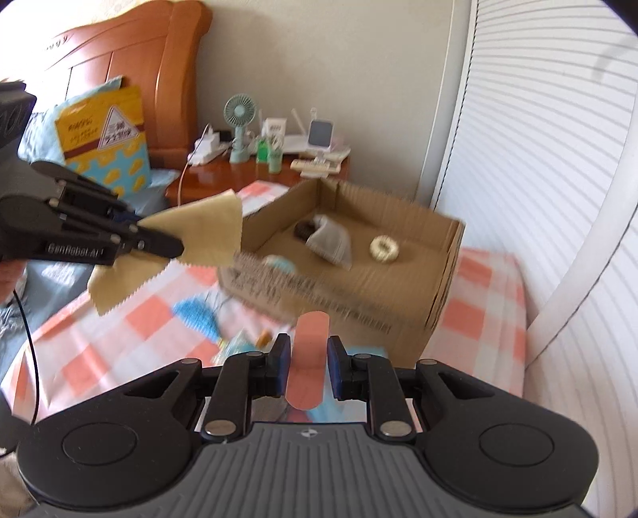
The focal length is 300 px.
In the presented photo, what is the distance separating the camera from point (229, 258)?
0.764 feet

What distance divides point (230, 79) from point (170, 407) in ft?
3.511

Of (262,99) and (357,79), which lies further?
(262,99)

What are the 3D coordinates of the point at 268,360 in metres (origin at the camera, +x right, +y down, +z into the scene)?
(-0.016, 0.032, 0.107)

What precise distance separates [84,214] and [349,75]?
36.72 inches

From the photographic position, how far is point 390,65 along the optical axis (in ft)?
2.483

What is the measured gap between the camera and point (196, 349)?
29.5 cm

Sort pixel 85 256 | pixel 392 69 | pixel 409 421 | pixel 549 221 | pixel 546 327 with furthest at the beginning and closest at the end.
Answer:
pixel 392 69 > pixel 549 221 > pixel 546 327 > pixel 85 256 > pixel 409 421

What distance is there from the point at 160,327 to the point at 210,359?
0.079 m

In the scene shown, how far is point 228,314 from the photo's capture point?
336 mm

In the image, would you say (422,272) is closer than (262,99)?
Yes

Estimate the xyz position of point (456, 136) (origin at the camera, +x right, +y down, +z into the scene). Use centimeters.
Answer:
(46.0, -42.9, 78.8)

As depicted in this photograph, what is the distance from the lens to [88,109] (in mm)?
491

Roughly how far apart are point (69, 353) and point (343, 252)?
1.236 feet

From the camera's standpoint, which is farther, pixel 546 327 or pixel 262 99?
pixel 262 99

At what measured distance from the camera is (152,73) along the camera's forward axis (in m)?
0.682

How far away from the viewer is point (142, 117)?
2.025 ft

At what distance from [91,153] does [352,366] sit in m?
0.812

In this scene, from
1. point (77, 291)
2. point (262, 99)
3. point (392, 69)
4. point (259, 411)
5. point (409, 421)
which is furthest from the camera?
point (262, 99)

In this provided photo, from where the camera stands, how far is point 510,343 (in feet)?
1.023

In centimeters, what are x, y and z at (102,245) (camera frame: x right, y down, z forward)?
(-11.4, -1.5, 13.3)

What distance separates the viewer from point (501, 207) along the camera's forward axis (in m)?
0.525

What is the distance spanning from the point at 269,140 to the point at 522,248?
2.116 ft
